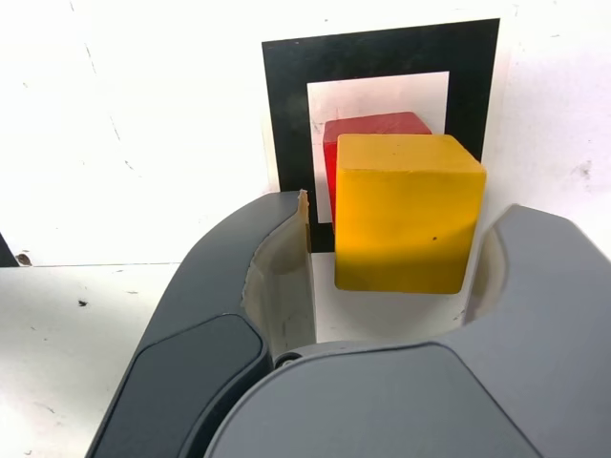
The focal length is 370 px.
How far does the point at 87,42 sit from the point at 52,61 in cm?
2.1

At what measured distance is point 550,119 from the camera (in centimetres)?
16.4

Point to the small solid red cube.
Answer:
(368,129)

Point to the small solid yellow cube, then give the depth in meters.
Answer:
(409, 211), 0.105 meters

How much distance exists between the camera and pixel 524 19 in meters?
0.15

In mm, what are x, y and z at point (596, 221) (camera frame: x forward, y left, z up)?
(184, -147, 4)

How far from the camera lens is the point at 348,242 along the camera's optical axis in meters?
0.11

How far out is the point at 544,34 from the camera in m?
0.15

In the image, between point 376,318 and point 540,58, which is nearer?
point 540,58

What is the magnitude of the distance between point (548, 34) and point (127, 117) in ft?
0.62

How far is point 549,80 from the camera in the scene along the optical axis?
15.7 centimetres

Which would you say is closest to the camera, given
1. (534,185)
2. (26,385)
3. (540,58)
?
(540,58)

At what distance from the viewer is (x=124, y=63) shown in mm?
167

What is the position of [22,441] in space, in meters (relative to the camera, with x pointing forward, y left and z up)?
(0.322, 0.243, -0.184)

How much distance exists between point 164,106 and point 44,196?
0.300ft

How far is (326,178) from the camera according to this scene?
0.609 ft

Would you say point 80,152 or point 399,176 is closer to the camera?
point 399,176

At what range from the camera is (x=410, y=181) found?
0.10 metres

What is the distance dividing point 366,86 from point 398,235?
8.5 cm
